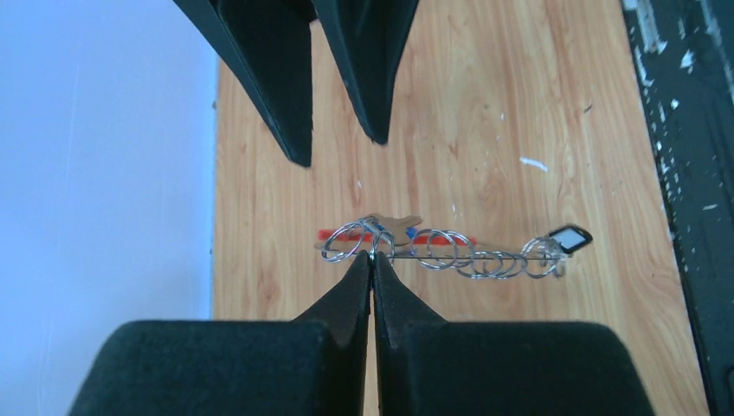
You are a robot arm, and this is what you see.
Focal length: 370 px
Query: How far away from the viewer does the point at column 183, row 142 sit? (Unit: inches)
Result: Close to 29.2in.
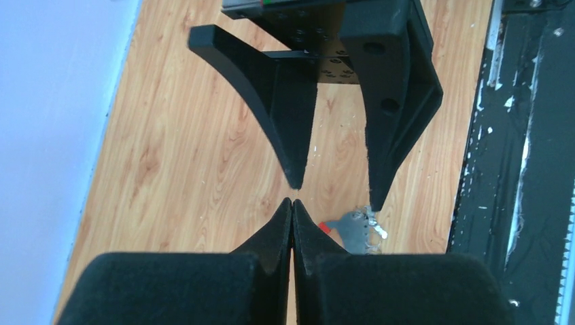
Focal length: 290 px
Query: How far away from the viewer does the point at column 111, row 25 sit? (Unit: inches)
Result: Close to 26.1in.
